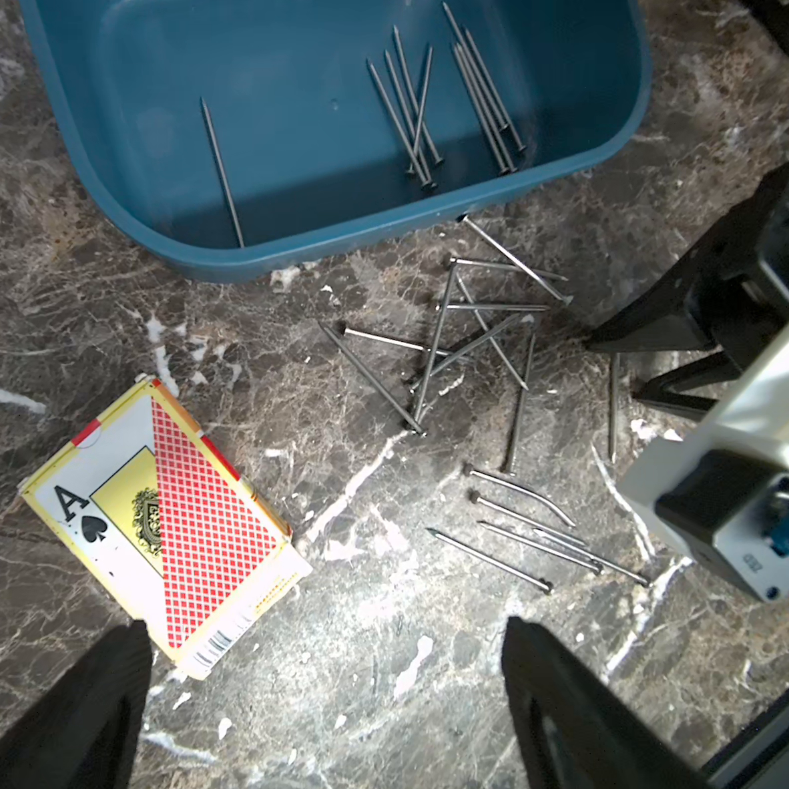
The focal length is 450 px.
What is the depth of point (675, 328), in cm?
19.1
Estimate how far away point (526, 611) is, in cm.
23.9
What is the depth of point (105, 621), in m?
0.198
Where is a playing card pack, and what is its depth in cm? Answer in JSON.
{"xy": [163, 520], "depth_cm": 18.8}
